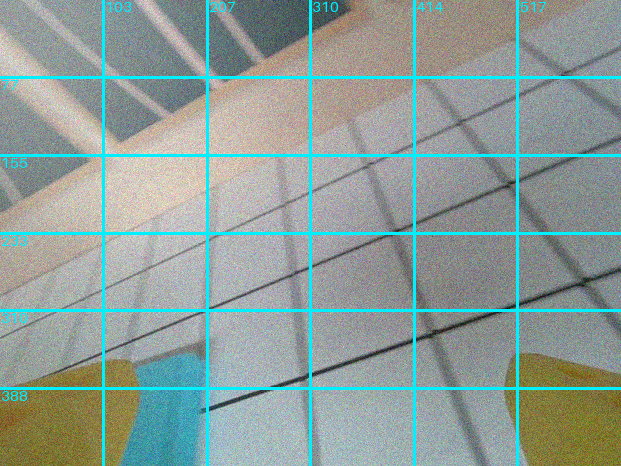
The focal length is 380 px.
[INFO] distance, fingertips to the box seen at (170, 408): 0.246 m
